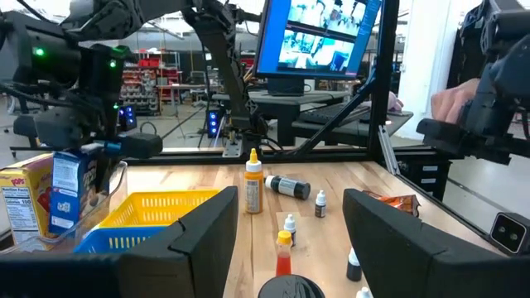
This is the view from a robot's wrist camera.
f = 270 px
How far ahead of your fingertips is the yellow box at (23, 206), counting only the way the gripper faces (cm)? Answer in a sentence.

The approach-axis offset between the TCP and the yellow box at (23, 206) is 19.2 centimeters.

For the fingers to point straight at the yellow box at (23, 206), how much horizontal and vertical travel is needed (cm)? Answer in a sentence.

To line the gripper up with the yellow box at (23, 206), it should move 31.8 centimeters left and 12.4 centimeters down.

